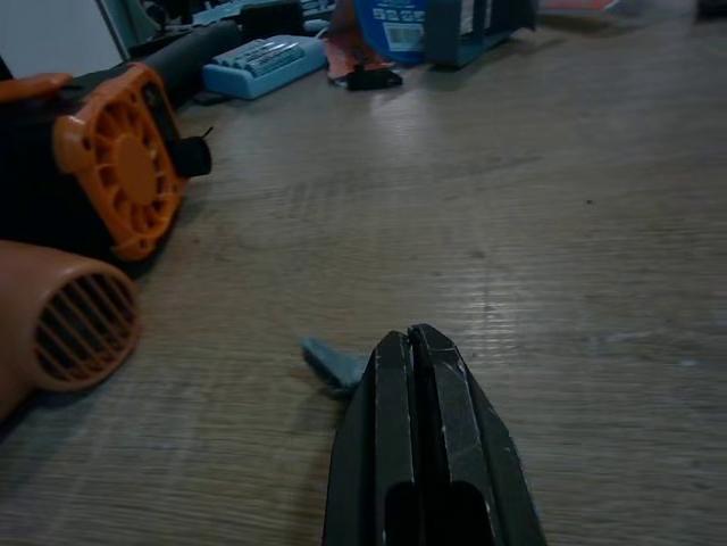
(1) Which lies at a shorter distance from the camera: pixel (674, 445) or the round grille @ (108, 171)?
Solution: pixel (674, 445)
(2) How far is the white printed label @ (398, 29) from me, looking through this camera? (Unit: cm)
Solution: ~34.3 centimeters
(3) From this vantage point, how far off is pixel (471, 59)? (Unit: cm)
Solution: ~33.6 centimeters
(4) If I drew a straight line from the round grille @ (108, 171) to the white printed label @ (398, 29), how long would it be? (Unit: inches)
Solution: ~10.1 inches
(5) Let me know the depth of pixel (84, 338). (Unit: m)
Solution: ~0.139 meters
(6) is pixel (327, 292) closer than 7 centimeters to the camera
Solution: nope
